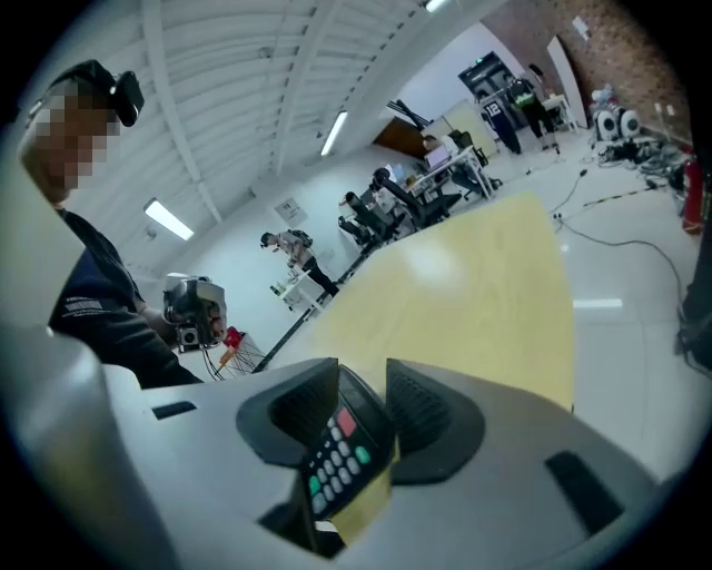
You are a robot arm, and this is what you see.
Operator: depth from camera for the spot at (441, 283)
Report lengths in millimetres.
Robot: 262
Operator: in the picture how much farther away the spot at (312, 197) is than the spot at (434, 277)
Report lengths in millimetres.
Robot: 3007
Operator: depth from camera for the spot at (335, 248)
Report lengths in millimetres.
Robot: 3445
Operator: The spot at (334, 147) or the spot at (437, 232): which one is farther away from the camera?
Robot: spot at (334, 147)
